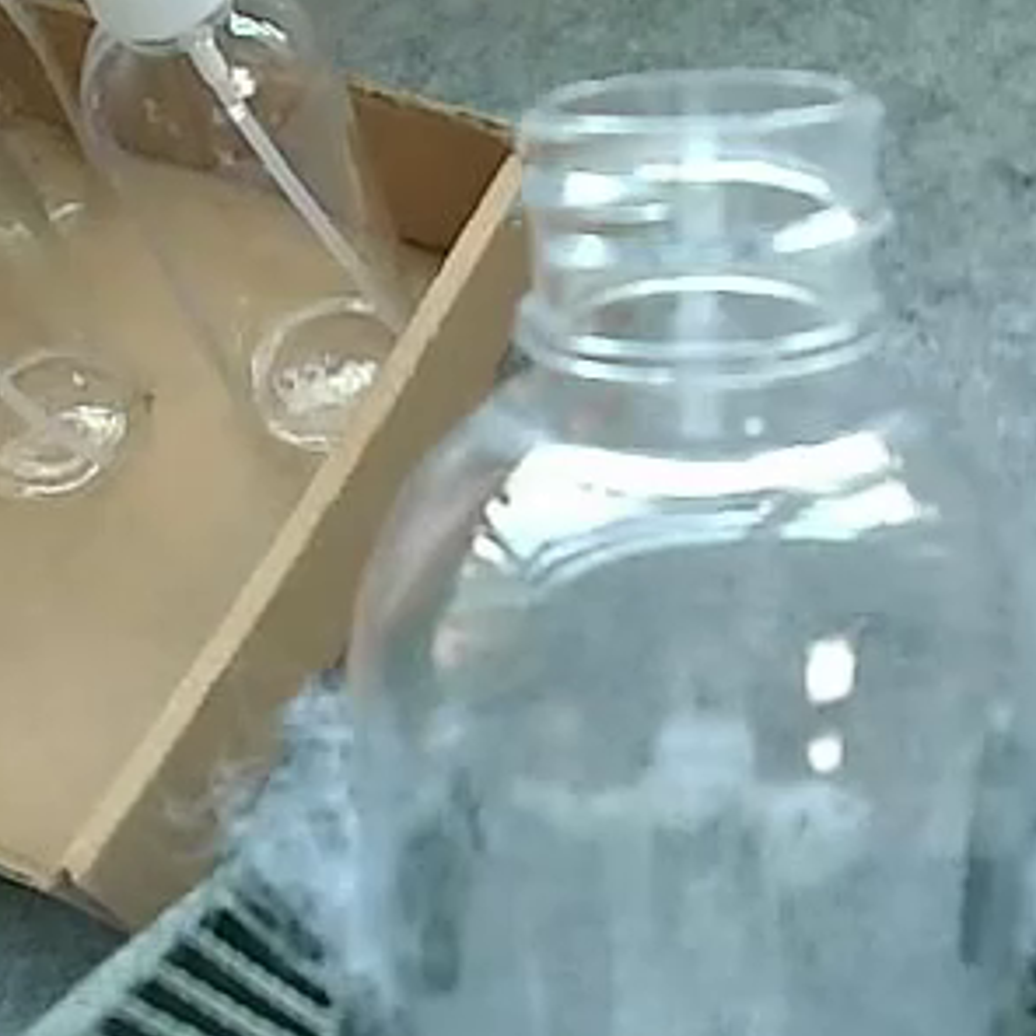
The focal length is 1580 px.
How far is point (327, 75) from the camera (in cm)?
25.9
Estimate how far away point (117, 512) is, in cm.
31.2
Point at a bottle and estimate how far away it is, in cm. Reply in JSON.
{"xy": [218, 120], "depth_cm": 24.6}
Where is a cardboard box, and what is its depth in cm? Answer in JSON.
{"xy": [103, 659], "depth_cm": 29.7}
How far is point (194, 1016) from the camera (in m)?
0.100
